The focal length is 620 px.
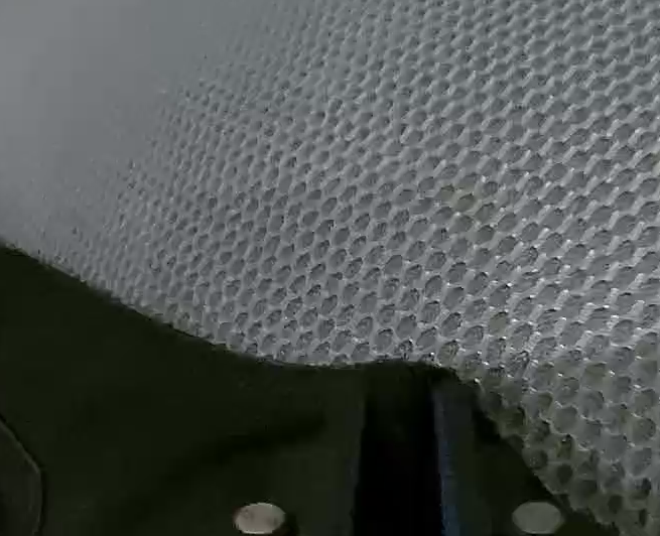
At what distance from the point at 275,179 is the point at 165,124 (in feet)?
0.206

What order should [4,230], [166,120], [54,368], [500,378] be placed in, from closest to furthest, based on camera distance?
[500,378] < [54,368] < [166,120] < [4,230]

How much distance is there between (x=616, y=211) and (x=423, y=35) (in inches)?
3.09

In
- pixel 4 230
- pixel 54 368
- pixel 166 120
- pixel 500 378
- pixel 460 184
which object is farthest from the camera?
pixel 4 230

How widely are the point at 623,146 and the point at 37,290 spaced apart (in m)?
0.181

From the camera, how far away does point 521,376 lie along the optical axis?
124 mm

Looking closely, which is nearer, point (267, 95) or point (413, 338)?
point (413, 338)

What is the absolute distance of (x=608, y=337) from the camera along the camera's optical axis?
0.385 feet

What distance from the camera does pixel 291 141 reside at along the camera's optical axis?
178mm

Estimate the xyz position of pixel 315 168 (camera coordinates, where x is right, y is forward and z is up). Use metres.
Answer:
(-0.004, 0.169, 0.027)

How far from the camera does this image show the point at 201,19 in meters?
0.227

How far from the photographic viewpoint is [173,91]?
217 mm

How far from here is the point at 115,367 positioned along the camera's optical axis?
0.164 m

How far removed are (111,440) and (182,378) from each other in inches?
0.99

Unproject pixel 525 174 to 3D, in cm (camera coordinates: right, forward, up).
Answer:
(4.5, 13.8, 2.2)

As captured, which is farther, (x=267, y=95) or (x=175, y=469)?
(x=267, y=95)

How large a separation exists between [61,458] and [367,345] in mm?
88

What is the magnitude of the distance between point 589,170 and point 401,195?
0.154 feet

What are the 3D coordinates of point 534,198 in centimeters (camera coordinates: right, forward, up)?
(4.6, 13.5, 1.6)

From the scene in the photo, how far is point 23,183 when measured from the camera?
0.255 metres

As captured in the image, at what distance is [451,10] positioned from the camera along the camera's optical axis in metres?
0.167

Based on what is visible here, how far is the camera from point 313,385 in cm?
14.1
